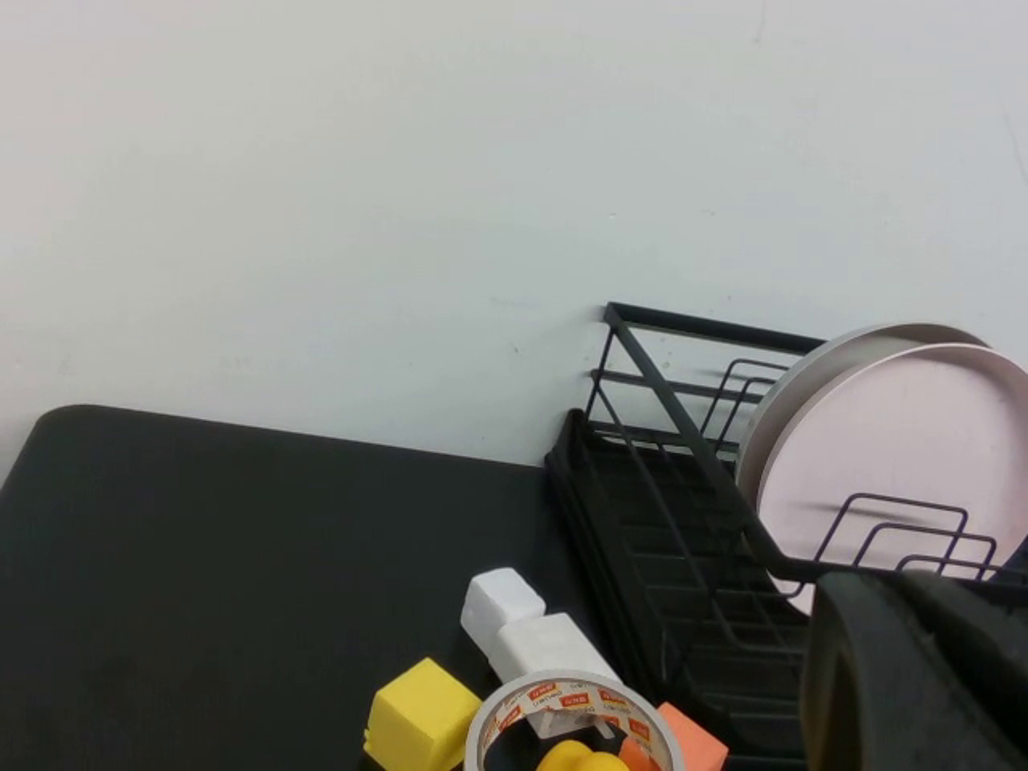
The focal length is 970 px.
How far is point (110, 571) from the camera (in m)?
0.515
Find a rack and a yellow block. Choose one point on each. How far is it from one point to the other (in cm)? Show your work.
Rack: pixel (680, 554), depth ≈ 64.3 cm
Yellow block: pixel (423, 713), depth ≈ 42.7 cm
Difference in the image plane ≈ 15.5 cm
Depth difference = 64.3 - 42.7 = 21.6 cm
Straight-line distance = √(difference in the image plane² + depth difference²) = √(15.5² + 21.6²) = 26.6 cm
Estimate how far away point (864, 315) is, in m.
0.735
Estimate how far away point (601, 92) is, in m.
0.619
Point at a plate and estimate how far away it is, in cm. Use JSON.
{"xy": [926, 424], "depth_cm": 58.8}
